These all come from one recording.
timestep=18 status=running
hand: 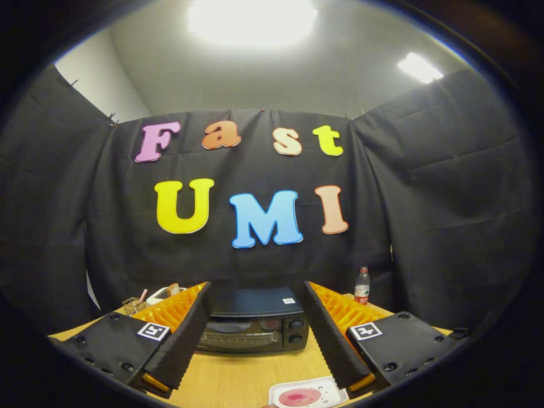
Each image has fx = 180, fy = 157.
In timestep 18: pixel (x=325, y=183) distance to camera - 40.6 inches
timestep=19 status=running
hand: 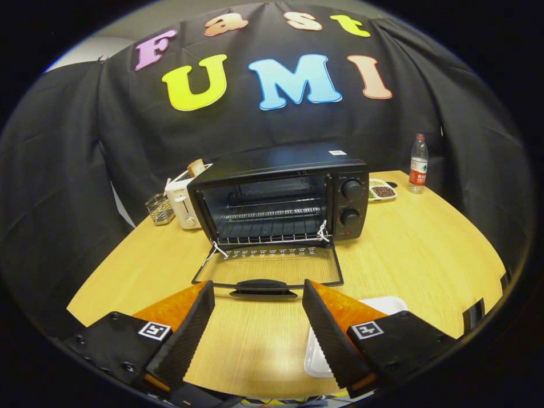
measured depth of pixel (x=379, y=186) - 22.5 inches
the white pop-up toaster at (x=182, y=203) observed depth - 17.8 inches
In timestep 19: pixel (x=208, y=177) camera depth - 13.4 inches
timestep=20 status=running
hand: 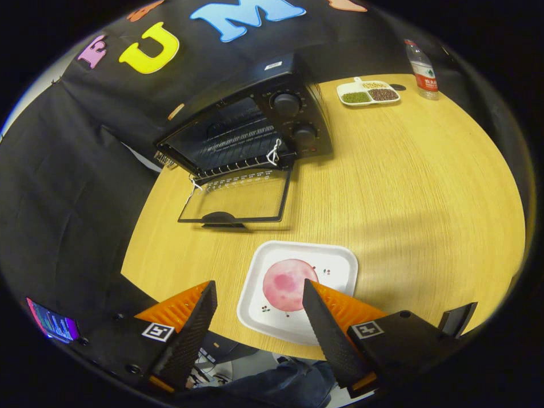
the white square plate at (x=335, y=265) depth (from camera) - 9.1 inches
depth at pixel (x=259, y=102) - 8.6 inches
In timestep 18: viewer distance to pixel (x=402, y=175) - 32.4 inches
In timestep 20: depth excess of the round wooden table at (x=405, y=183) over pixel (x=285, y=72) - 2.6 inches
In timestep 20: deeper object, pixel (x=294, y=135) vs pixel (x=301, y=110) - pixel (x=294, y=135)
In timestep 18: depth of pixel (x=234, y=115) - 40.8 inches
